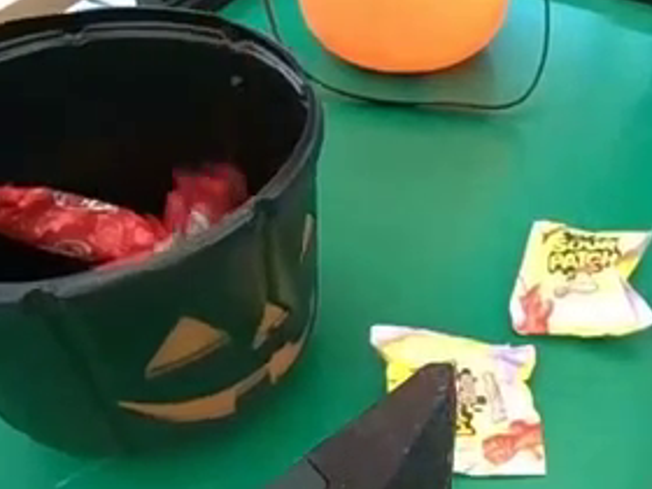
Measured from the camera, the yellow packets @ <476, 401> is 13 inches away.
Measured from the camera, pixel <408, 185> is 18 inches away.
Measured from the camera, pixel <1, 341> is 10 inches away.
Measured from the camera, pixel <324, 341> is 15 inches away.
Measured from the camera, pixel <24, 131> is 15 inches away.
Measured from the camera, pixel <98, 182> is 16 inches away.
